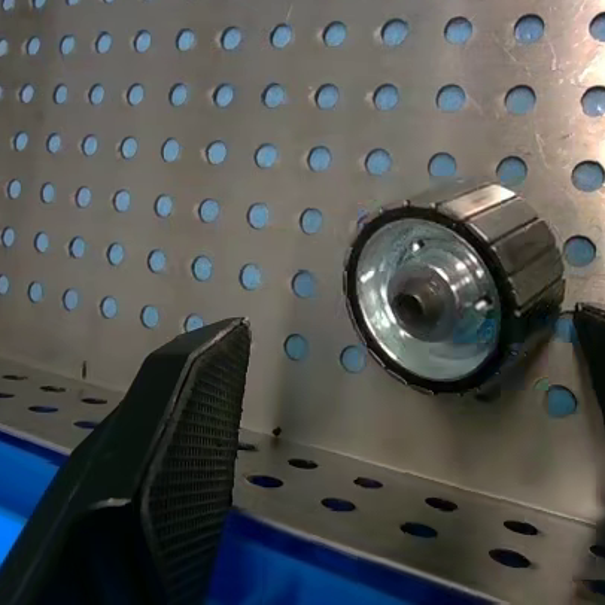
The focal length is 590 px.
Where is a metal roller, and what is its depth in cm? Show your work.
Position in the image: (455, 268)
Endpoints: (422, 196), (491, 380)
Span in pixels = sqrt((491 - 422)**2 + (380 - 196)**2) = 197 px
Real span ~ 3.7 cm
Depth = focal length * real span / span in pixels = 590 * 3.7 / 197 = 11.1 cm
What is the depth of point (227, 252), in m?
0.154
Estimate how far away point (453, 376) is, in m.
0.111
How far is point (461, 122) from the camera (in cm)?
13.0
